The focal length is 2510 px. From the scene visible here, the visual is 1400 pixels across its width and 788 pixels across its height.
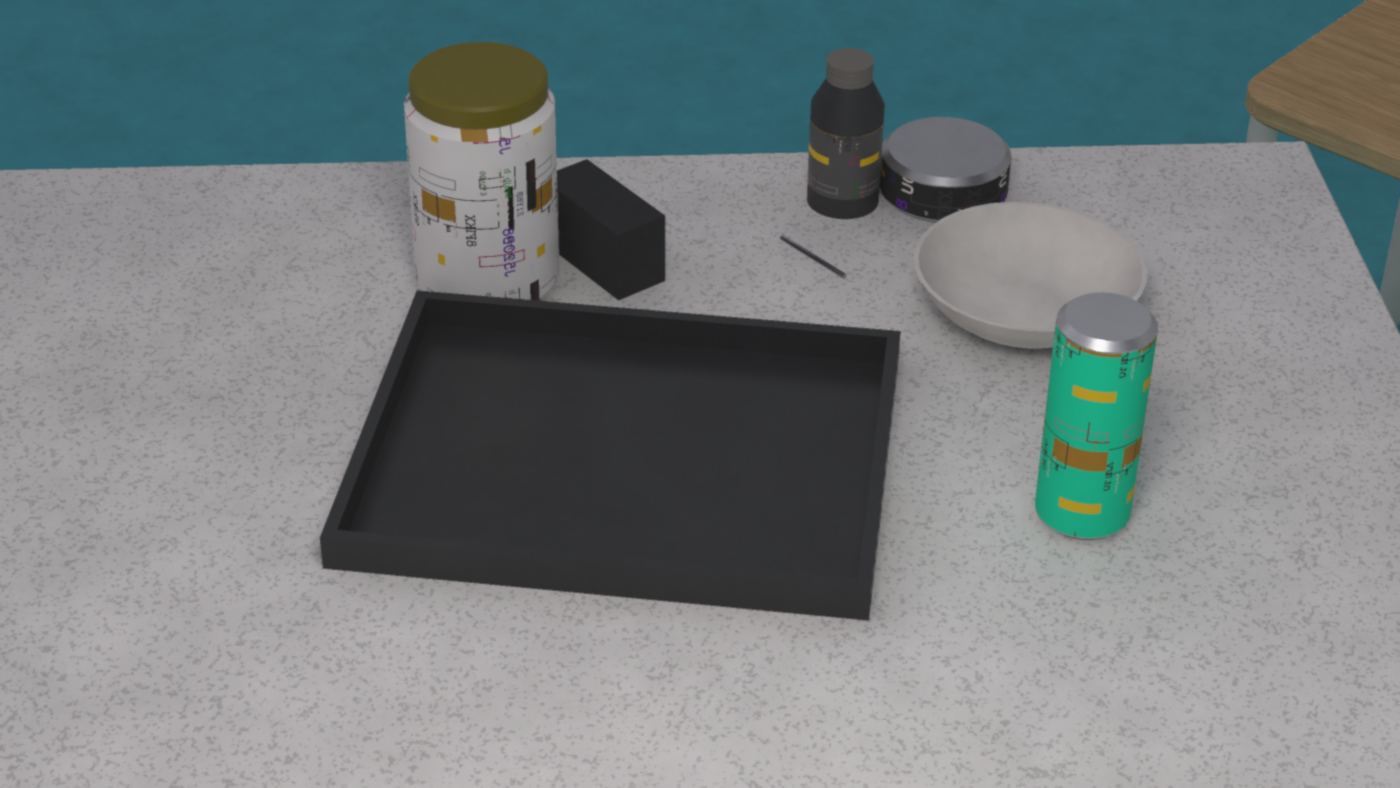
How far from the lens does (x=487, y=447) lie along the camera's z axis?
1.433m

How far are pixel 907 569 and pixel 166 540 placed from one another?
15.89 inches

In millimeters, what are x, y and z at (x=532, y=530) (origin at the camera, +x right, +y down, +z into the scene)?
(-92, 75, 1374)

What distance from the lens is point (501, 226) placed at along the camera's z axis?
4.917ft

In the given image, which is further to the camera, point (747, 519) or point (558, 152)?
point (558, 152)

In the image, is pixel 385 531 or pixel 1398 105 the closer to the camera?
pixel 385 531

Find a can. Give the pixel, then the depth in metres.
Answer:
(943,167), 1.622 metres

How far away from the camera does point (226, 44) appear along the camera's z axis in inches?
132.25

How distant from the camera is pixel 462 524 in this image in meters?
1.377

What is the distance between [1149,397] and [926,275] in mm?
157

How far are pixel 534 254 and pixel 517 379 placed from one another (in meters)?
0.086

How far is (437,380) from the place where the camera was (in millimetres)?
1484

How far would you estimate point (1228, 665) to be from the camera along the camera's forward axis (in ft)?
4.258

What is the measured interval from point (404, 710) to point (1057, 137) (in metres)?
2.075

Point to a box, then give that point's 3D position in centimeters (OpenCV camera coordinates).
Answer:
(609, 231), at (-5.5, -9.9, 153.4)

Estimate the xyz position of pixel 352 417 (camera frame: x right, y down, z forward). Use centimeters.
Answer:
(-20.2, 1.4, 145.9)

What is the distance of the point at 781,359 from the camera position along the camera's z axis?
150.5cm

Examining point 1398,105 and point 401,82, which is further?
point 401,82

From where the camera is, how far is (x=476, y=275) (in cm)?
151.7
